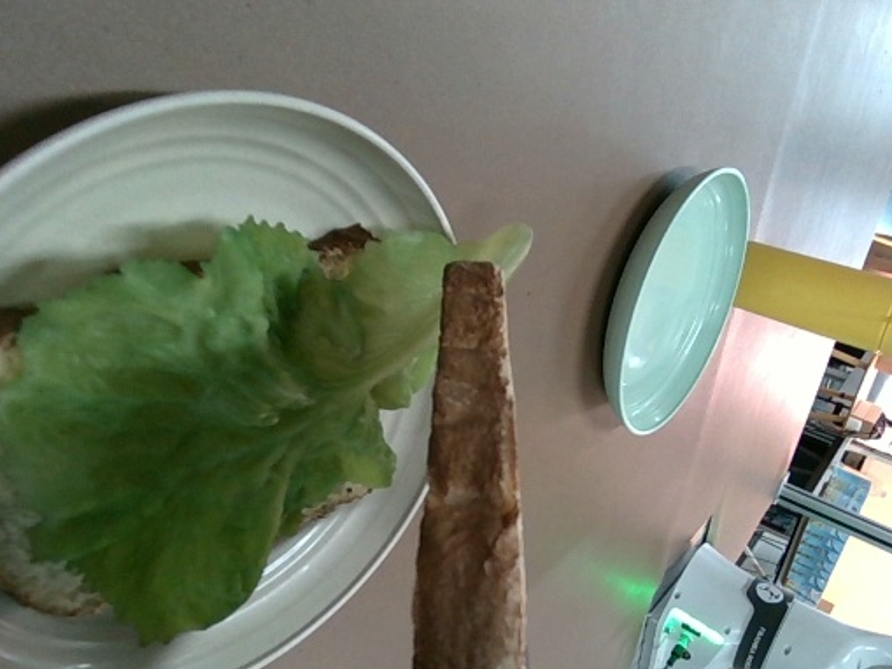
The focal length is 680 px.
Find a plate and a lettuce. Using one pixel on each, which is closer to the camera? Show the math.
Plate: pixel (673, 298), depth ≈ 52.5 cm
Lettuce: pixel (183, 407), depth ≈ 18.3 cm
Depths: 18.3 < 52.5
Closer to the camera: lettuce
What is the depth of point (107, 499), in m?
0.178
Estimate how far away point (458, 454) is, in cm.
13.3
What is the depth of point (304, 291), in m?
0.200
